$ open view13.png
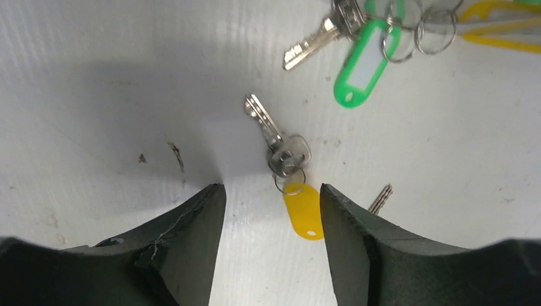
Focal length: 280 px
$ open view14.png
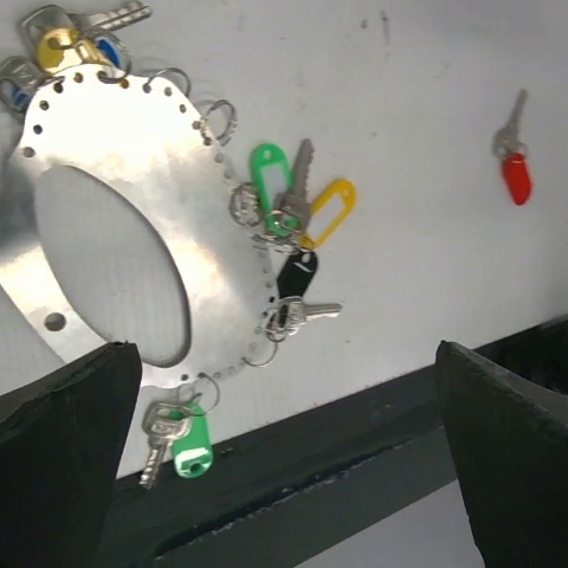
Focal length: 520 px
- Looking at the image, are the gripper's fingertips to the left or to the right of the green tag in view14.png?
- Right
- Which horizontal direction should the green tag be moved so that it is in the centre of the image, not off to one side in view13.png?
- Left
